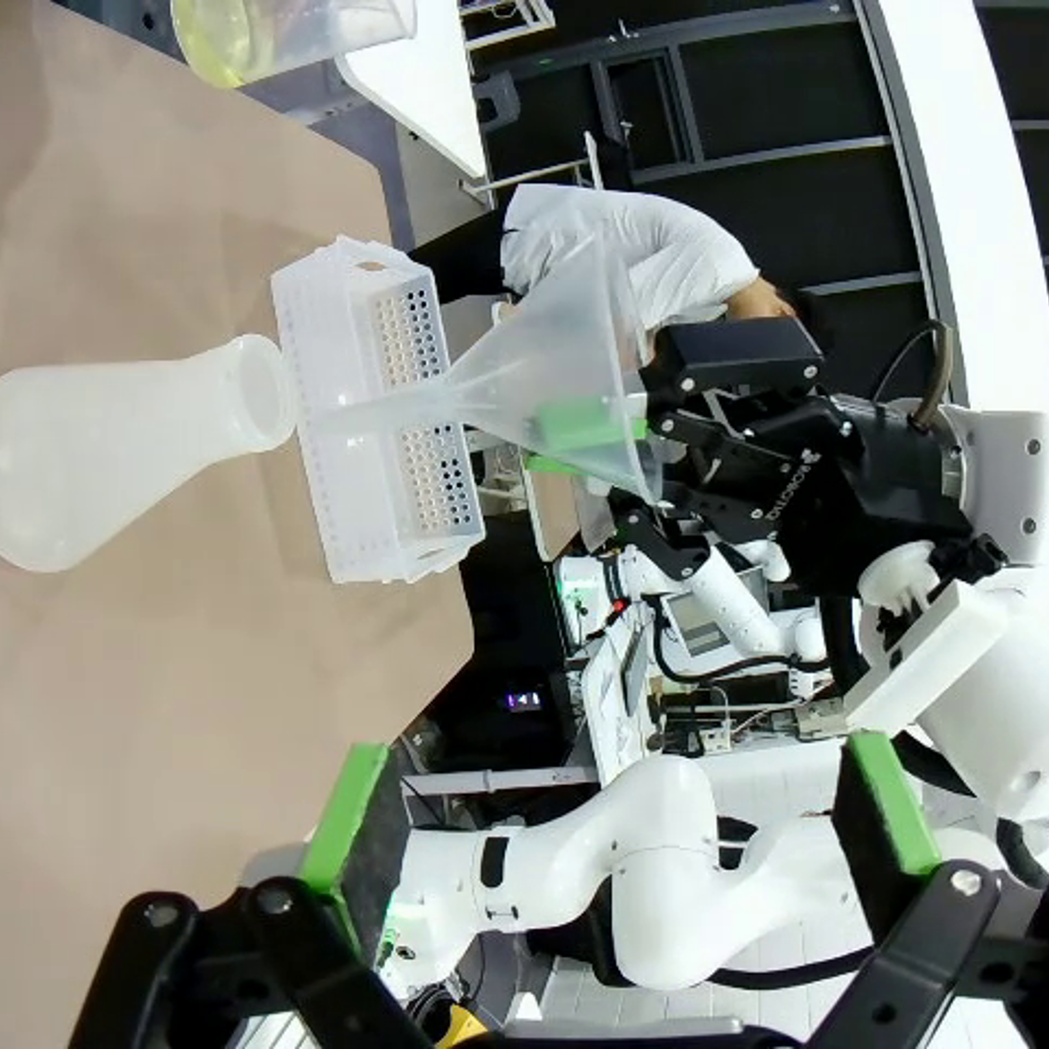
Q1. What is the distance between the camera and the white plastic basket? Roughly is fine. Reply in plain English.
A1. I'd say 588 mm.

